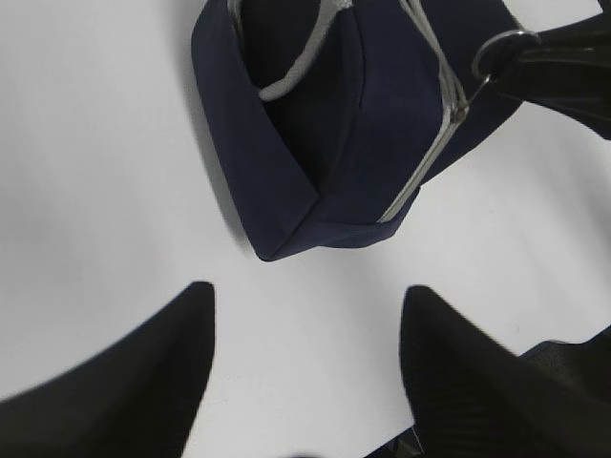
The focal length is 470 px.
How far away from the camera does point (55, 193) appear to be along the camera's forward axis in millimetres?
388

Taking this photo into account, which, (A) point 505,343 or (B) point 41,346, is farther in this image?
(A) point 505,343

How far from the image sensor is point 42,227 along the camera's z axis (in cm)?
37.7

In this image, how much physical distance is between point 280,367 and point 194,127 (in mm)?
231

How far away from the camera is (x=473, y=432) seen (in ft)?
0.253

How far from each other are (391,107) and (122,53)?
0.984 ft

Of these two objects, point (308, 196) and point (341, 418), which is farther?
point (341, 418)

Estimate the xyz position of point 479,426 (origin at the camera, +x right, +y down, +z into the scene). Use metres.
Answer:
(0.027, 0.034, 0.075)

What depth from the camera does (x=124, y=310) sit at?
378 mm

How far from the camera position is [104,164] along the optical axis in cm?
40.6

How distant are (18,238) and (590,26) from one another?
16.02 inches

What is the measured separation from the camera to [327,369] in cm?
41.4

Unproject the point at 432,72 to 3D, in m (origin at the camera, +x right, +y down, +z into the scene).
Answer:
(0.070, -0.077, 0.260)

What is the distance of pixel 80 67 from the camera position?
42.4 centimetres

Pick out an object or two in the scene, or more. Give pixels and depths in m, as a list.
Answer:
- bag (315,143): 0.288 m

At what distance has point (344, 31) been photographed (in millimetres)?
251

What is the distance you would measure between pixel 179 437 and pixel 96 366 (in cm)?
2.6
